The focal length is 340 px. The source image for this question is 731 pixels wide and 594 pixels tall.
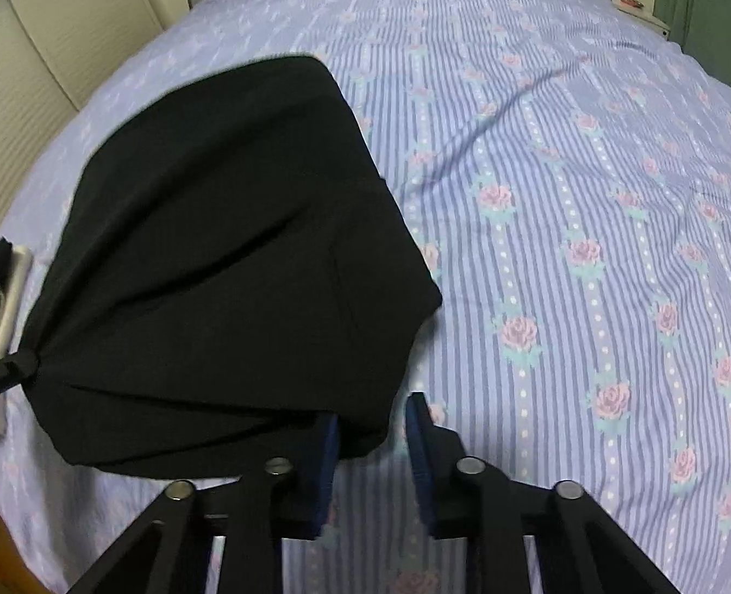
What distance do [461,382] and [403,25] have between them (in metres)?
0.417

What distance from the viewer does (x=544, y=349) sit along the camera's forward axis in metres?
0.151

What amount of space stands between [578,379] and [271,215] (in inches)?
7.17

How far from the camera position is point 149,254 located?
164mm

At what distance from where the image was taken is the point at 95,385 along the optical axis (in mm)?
143

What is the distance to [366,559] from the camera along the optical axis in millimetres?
124

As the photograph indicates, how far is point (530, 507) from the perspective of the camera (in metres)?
0.062

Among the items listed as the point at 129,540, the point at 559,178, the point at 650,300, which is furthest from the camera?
the point at 559,178

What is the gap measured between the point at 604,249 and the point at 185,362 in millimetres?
243

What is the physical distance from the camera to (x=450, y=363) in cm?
15.7

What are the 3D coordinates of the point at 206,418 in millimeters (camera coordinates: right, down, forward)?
(-77, 58, 142)

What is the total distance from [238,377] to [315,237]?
0.078 metres

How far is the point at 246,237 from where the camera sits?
0.167 metres

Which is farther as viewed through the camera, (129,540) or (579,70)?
(579,70)

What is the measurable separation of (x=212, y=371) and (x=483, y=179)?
194 mm

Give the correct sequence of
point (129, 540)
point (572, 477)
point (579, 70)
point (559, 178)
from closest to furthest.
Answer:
point (129, 540), point (572, 477), point (559, 178), point (579, 70)

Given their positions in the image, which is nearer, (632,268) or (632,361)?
(632,361)

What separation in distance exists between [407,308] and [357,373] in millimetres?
37

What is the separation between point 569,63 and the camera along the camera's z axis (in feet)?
0.816

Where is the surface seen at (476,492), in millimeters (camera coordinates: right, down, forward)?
(27, 47, 67)

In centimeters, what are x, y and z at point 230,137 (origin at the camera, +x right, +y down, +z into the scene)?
(-8.5, -10.1, 18.2)

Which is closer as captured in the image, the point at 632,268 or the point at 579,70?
the point at 632,268

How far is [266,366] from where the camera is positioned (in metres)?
0.142
